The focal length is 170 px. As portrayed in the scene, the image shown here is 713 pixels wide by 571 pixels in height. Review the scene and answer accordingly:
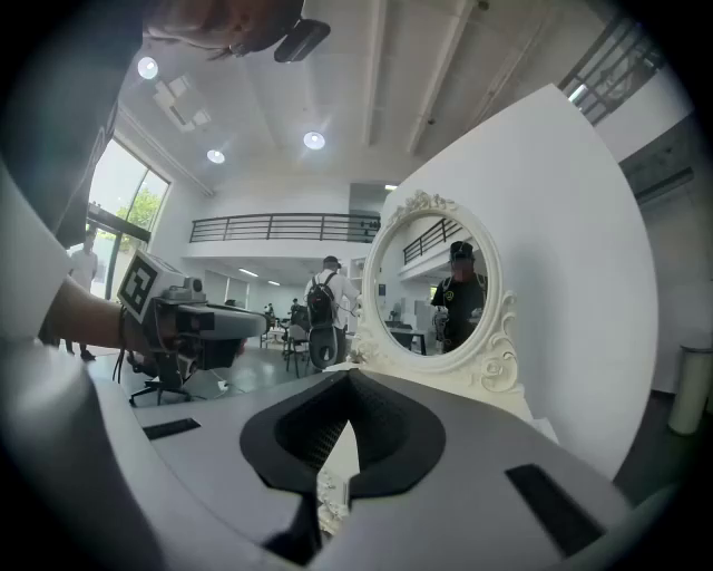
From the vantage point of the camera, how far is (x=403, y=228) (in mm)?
731

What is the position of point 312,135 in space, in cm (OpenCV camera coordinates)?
(-95.5, -335.5, 294.7)

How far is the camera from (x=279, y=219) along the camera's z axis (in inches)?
148.04

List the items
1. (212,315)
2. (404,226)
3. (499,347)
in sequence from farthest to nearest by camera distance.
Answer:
1. (404,226)
2. (499,347)
3. (212,315)

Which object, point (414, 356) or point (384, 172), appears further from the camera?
point (384, 172)

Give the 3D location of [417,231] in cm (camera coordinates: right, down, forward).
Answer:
(27.6, -24.6, 70.9)

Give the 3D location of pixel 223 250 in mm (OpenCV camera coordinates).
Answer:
(-3280, -899, 3518)

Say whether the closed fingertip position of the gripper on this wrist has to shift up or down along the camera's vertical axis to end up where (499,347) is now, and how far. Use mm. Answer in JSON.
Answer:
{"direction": "down", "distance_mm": 135}

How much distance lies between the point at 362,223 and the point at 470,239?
3591mm

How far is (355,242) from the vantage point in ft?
12.785

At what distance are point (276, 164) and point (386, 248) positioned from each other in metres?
4.822

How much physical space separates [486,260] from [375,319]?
488 mm

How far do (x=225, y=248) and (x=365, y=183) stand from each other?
3901 mm

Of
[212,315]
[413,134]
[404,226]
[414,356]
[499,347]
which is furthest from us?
[413,134]

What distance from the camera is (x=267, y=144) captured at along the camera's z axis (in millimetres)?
3208

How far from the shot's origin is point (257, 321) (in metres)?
0.173

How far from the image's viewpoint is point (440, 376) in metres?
0.512

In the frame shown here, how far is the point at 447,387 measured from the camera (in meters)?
0.489

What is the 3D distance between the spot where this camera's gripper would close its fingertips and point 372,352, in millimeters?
646

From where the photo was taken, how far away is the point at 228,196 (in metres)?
3.669

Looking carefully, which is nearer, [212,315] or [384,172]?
[212,315]

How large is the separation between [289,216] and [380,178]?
2.487m

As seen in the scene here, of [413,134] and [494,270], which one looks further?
[413,134]

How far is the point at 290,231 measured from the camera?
3.766 meters

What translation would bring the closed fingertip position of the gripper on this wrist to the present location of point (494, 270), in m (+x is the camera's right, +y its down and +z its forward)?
(0.452, -0.105, 0.345)

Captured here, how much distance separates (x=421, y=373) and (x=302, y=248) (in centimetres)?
374.6

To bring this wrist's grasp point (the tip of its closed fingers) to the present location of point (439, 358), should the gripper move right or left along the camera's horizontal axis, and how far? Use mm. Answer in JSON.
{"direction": "right", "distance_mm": 299}
